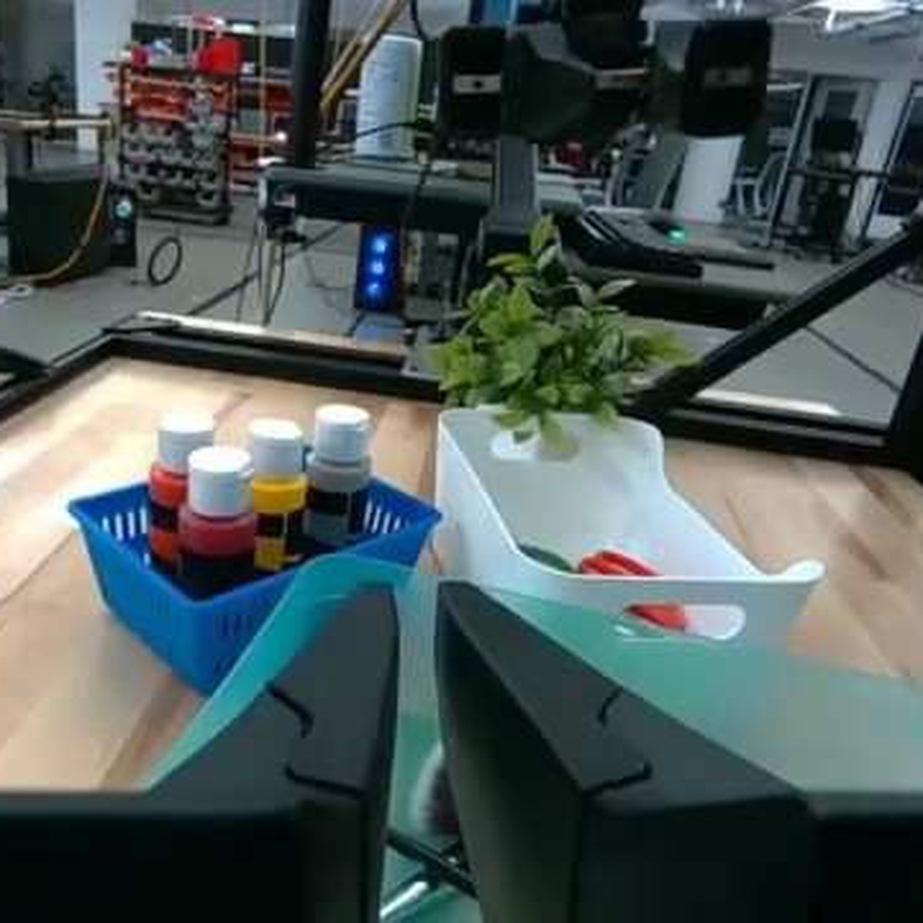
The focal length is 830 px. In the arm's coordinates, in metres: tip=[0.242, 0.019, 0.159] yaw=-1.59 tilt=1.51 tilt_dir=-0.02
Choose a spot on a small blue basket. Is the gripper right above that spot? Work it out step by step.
Small blue basket: at (157, 596)
Spot straight below the gripper: below the image
Error right in the image ≈ -0.080 m
Error up in the image ≈ 0.209 m
Image right, in the arm's axes = (cos(yaw), sin(yaw)) = (cos(-1.59), sin(-1.59)) = (-0.019, -1.000)
Image up, in the arm's axes = (-sin(yaw), cos(yaw)) = (1.000, -0.019)
Move = error right · image right + error up · image up = -0.080 · (-0.019, -1.000) + 0.209 · (1.000, -0.019) = (0.211, 0.076) m
New position = tip + move = (0.242, 0.019) + (0.211, 0.076) = (0.453, 0.095) m
Distance to move = √(0.211² + 0.076²) = 0.224 m
Lined up (within 0.02 m)? 0.224 ≥ 0.02, so no
